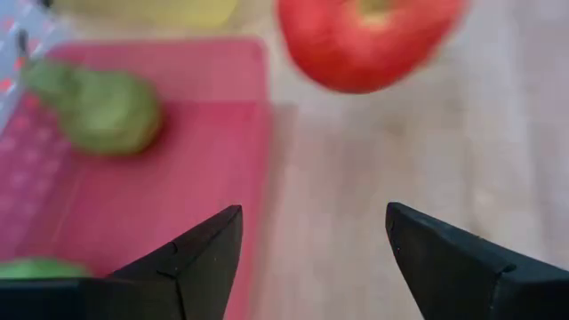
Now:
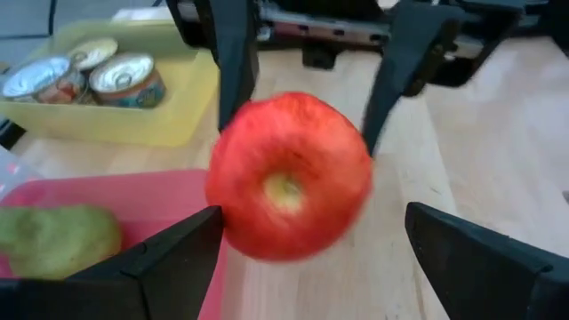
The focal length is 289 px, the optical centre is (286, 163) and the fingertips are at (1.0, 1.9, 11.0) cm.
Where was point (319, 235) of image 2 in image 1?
[399, 62]
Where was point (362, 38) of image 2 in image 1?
out of view
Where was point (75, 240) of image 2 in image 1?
[118, 105]
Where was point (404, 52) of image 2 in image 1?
out of view
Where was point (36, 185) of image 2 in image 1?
[74, 44]
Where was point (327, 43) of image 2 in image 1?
out of view
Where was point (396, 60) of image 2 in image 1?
out of view
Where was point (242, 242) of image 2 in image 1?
[314, 63]
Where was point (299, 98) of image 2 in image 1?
out of view
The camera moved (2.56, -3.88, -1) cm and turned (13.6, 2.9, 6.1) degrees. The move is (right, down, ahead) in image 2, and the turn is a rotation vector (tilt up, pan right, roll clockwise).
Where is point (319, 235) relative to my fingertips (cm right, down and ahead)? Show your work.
Same point in image 1: (399, 62)
Lens distortion: small
Without the rotation = (399, 62) rotated by (-13.6, -2.9, -6.1) degrees = (370, 126)
Shift in y = 126 - 235 = -109 px
Pixels from centre = 126 - 163 = -37 px
Depth = (focal length * move down - pixels from centre * move ahead) / shift = (289 * (-3.88) - (-37) * (-1)) / (-109) = (-1121.32 - 37) / (-109) = -1158.32 / (-109) = 10.6 cm
Right of the camera = (x - centre x) * depth / focal length = (319 - 286) * 10.6 / 289 = 1.2 cm
Down from the camera = (y - centre y) * depth / focal length = (235 - 163) * 10.6 / 289 = 2.6 cm
From the fingertips = (right, down, depth) - fingertips = (1.2, 2.6, 10.6) - (1.0, 1.9, 11.0) = (0.2, 0.7, -0.4) cm
Would the fingertips close on that exact spot? yes
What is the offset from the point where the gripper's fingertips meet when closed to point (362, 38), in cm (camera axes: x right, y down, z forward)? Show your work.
Same point in image 1: out of view, so can't triangulate
Depth ~ 15.1 cm
Right of the camera = (x - centre x) * depth / focal length = (362 - 286) * 15.1 / 289 = 4.0 cm
Down from the camera = (y - centre y) * depth / focal length = (38 - 163) * 15.1 / 289 = -6.5 cm
From the fingertips = (right, down, depth) - fingertips = (4.0, -6.5, 15.1) - (1.0, 1.9, 11.0) = (3.0, -8.4, 4.1) cm
Would the fingertips close on that exact spot? no
